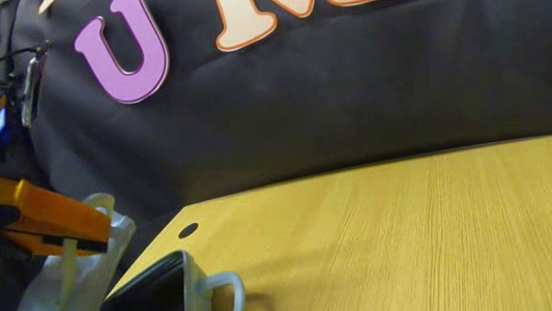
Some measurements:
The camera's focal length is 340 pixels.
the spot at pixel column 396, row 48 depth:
518 mm
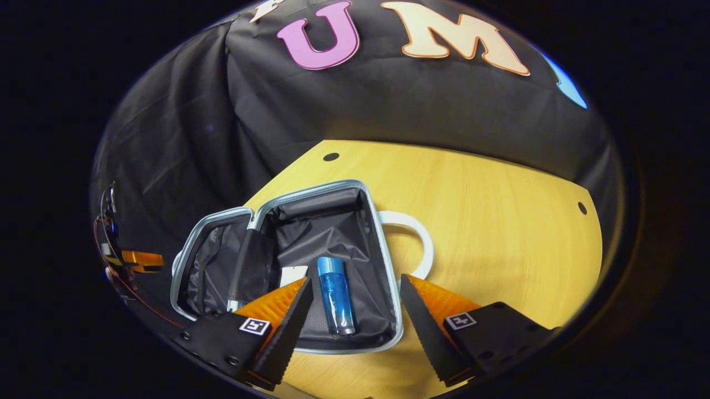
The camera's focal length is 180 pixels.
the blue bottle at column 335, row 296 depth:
210 mm
